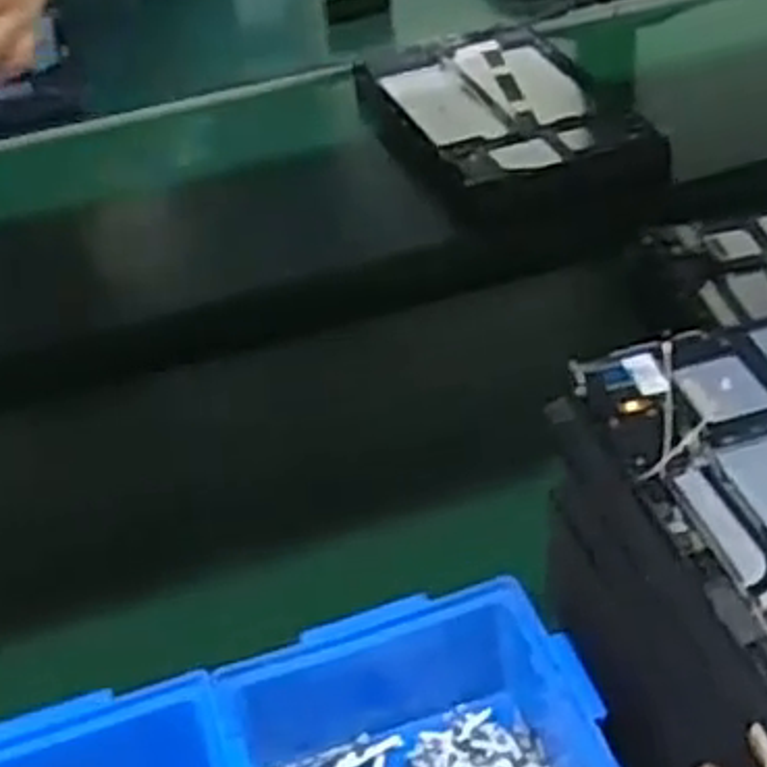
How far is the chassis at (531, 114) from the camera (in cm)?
93.5
